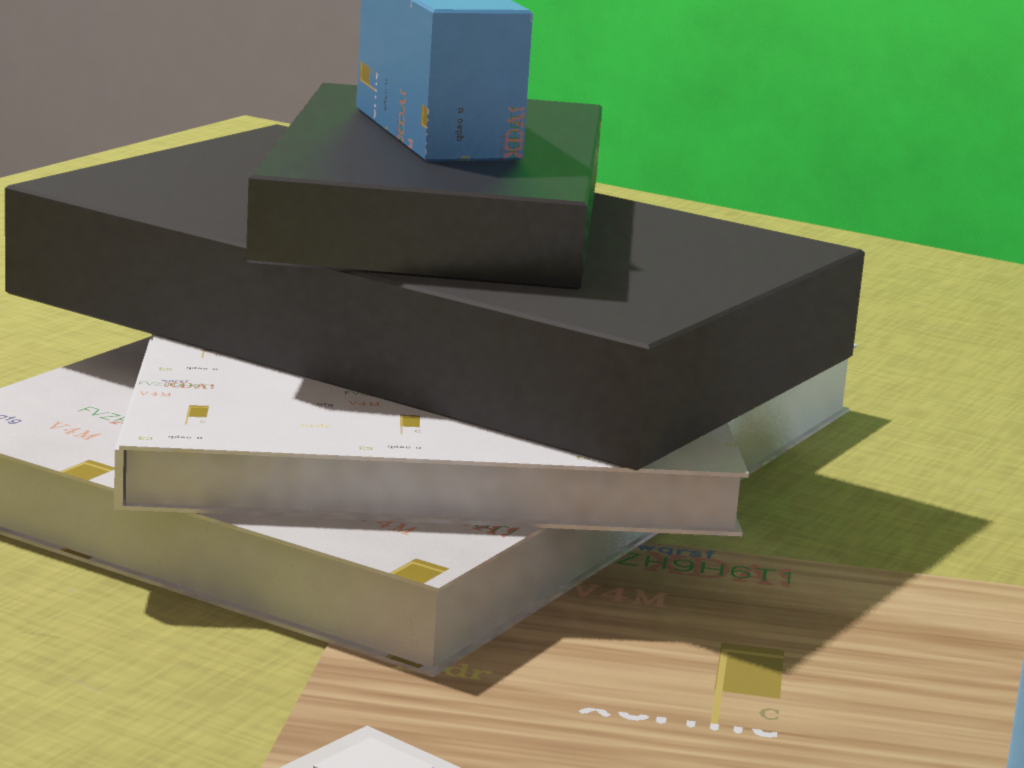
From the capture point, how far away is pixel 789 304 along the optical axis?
1.897 feet

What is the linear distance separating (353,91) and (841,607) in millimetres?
211

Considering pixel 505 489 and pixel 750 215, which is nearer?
pixel 505 489

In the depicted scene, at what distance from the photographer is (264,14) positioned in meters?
3.76

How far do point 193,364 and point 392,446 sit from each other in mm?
73

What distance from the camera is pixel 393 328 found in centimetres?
55.6

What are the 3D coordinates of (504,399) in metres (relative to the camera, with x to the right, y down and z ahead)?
(-0.002, 0.004, 0.543)

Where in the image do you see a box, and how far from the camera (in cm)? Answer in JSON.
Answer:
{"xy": [447, 75], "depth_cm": 57.2}

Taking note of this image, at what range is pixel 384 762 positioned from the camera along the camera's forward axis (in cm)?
42.9

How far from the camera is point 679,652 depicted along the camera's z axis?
1.720ft

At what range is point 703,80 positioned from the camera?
1.10m

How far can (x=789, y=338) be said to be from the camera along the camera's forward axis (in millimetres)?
583

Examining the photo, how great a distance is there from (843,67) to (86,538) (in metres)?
0.60

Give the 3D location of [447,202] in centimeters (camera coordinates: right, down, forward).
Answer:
(-1.5, -4.4, 55.1)

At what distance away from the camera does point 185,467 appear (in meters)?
0.53

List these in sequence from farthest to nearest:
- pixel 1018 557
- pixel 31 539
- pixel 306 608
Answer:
pixel 1018 557 → pixel 31 539 → pixel 306 608

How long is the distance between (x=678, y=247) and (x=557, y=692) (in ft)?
0.49

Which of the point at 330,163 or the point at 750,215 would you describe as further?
the point at 750,215
